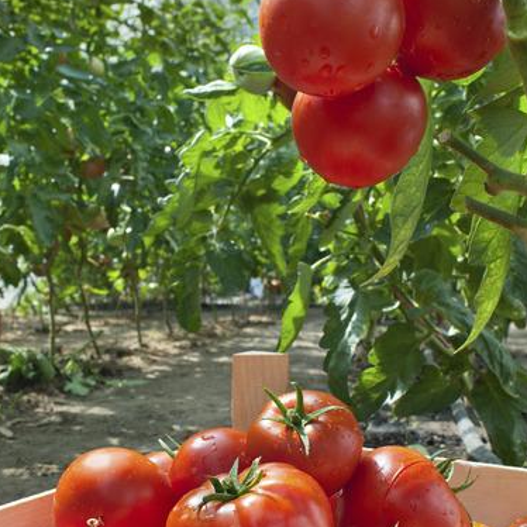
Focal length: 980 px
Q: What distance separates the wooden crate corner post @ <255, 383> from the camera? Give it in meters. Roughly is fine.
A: around 0.69 m
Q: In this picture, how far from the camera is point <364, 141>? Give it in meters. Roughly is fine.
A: around 0.40 m
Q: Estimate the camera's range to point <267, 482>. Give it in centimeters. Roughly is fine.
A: around 49 cm
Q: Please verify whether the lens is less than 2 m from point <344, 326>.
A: yes
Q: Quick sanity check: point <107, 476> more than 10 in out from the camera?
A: yes
